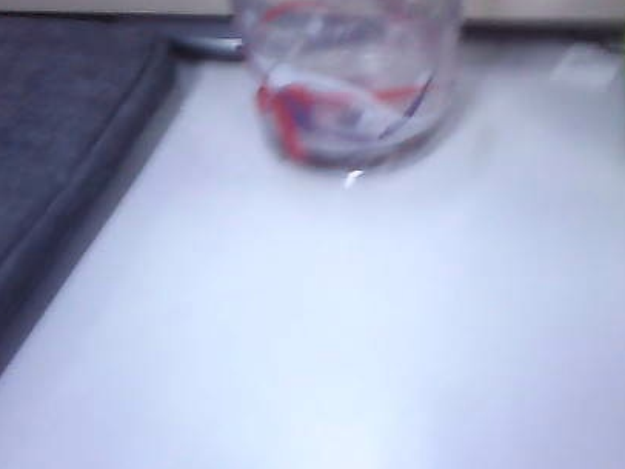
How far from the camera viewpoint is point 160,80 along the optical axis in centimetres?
28.2

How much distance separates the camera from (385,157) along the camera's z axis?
9.44 inches

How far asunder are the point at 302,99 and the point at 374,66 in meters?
0.026

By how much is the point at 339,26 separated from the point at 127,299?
4.16 inches

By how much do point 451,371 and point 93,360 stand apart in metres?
0.103

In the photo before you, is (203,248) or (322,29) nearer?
(322,29)

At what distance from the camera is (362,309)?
205mm

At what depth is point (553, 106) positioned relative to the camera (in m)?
0.259

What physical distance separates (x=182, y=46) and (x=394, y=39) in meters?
0.130

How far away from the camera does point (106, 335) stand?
210 millimetres

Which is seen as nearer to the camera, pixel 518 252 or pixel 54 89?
pixel 518 252

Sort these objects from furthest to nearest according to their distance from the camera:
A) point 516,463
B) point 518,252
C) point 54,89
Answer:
point 54,89 → point 518,252 → point 516,463

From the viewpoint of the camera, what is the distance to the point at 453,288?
8.14 inches

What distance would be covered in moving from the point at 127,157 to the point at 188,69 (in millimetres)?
62

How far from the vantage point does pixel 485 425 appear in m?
0.176

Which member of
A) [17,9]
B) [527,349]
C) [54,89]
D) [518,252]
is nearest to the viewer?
[527,349]

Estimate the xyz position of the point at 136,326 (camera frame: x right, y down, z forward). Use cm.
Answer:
(-5.3, 2.8, 21.1)

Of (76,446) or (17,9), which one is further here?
(17,9)

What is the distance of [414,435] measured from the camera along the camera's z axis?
0.579 ft

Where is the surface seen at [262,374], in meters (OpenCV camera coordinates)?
(-0.014, 0.039, 0.194)

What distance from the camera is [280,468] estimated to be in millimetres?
175

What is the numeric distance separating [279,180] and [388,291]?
6.5 cm

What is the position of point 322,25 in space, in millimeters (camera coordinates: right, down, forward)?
(3, -61, 205)
